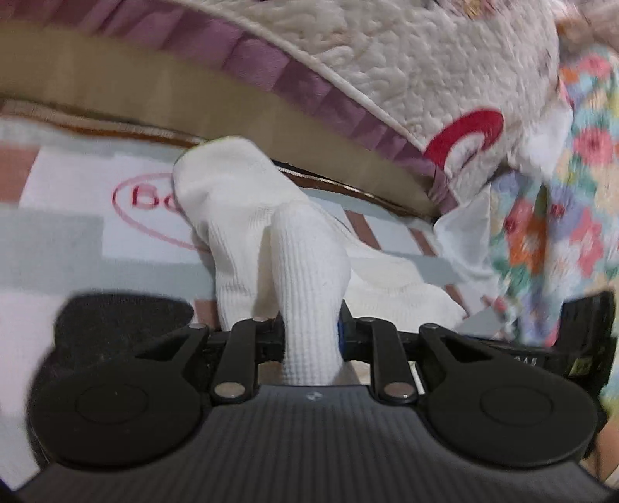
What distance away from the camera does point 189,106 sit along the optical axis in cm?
25.7

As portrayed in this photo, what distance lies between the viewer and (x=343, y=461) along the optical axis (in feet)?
0.13

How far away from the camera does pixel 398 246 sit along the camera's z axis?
0.44 m

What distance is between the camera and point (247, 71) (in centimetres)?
24.1

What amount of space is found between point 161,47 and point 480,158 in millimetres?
600

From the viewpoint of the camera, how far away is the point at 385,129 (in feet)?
1.19

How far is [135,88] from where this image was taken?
213 millimetres

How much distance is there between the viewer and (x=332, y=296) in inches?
5.16

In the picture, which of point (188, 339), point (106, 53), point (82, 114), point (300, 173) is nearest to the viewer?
point (188, 339)

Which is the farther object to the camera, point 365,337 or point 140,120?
point 140,120

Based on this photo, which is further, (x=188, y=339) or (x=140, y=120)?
(x=140, y=120)

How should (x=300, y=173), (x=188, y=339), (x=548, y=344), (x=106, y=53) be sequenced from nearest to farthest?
(x=188, y=339)
(x=106, y=53)
(x=300, y=173)
(x=548, y=344)

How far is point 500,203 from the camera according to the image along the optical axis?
0.56 metres

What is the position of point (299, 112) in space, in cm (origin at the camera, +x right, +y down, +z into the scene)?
(-1.4, -14.9, 31.3)

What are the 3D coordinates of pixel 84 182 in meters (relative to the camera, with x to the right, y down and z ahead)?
(-0.175, -0.046, 0.170)

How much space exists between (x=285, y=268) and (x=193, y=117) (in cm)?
22.3

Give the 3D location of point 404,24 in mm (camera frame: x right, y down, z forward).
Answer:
(104, -243, 245)

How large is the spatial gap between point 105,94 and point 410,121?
1.275 ft

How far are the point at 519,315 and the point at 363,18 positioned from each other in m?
0.72

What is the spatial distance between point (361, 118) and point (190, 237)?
0.808 ft

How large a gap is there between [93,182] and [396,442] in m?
0.24

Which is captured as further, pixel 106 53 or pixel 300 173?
pixel 300 173

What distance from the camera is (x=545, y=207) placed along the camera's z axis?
0.59 metres
